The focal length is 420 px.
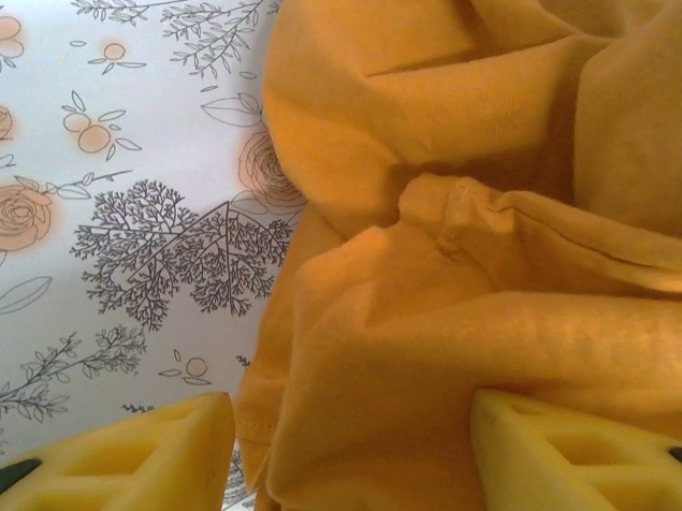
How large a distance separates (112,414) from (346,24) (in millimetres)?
158

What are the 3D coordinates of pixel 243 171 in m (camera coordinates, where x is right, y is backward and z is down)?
(-0.042, -0.180, -0.036)

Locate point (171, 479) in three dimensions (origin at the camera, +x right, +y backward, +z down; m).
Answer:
(-0.026, -0.064, 0.035)

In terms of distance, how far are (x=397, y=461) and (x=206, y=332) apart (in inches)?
3.70

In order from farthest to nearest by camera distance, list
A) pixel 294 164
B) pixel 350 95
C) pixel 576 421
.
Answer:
1. pixel 294 164
2. pixel 350 95
3. pixel 576 421

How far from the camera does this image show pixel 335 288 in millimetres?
97

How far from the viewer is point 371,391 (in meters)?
0.089

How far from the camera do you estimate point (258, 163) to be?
0.182m

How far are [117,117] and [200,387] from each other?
0.116 m

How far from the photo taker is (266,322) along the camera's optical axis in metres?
0.152

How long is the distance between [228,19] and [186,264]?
0.390ft

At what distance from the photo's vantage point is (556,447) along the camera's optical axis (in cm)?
7.0

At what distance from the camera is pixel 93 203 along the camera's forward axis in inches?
6.49

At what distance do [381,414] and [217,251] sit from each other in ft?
0.343

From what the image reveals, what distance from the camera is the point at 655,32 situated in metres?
0.084

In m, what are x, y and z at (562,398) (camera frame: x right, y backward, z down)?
(0.044, -0.081, 0.028)

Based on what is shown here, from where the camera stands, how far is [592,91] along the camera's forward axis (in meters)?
0.096

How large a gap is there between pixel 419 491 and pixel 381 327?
0.041 meters

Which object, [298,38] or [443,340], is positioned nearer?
[443,340]

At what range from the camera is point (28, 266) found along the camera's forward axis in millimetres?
155

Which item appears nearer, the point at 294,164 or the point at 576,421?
the point at 576,421

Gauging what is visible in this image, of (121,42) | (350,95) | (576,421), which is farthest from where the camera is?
(121,42)

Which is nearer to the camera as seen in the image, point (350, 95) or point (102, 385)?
point (350, 95)
